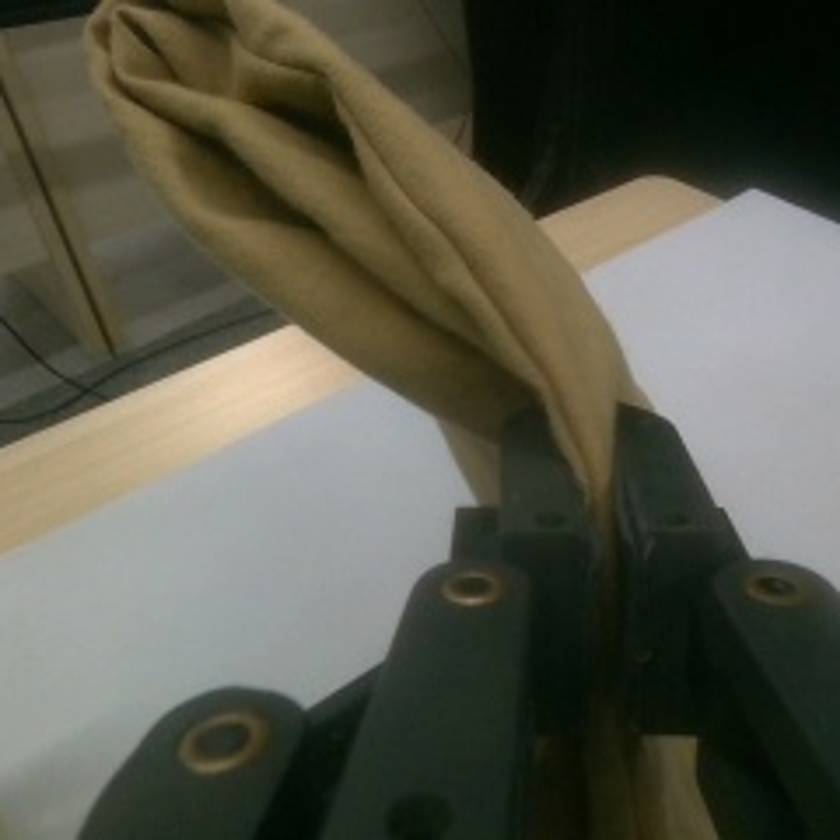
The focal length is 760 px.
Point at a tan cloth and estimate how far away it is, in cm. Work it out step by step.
Position in the image: (313, 183)
Edges: (298, 323), (451, 145)
Size in pixels = √((451 - 298)² + (323 - 145)²) = 235 px
Physical size ≈ 3.5 cm
Depth = focal length · physical size / size in pixels = 760 · 3.5 / 235 = 11.3 cm
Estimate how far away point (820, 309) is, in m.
0.501
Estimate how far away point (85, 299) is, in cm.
140.7
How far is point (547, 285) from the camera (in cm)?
11.2
